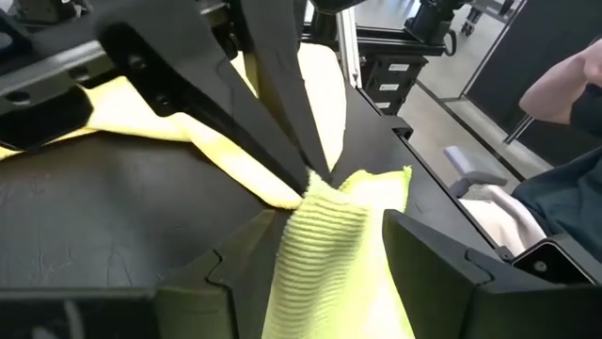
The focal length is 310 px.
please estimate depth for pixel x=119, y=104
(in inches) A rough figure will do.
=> 10
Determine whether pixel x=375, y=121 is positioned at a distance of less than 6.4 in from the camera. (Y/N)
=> N
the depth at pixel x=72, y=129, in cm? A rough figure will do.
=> 13
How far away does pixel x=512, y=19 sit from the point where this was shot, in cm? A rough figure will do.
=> 215
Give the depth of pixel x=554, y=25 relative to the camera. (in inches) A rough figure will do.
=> 75
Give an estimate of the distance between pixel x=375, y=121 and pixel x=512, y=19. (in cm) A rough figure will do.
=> 248
